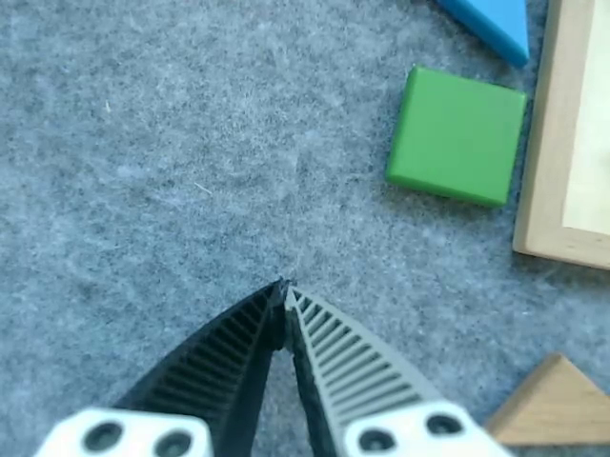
Side to side, the width of the green square is about 3.6 centimetres.
Relative to the camera, the tan triangle sits at a depth of 12.0 centimetres.
The green square has a depth from the camera of 12.6 centimetres.
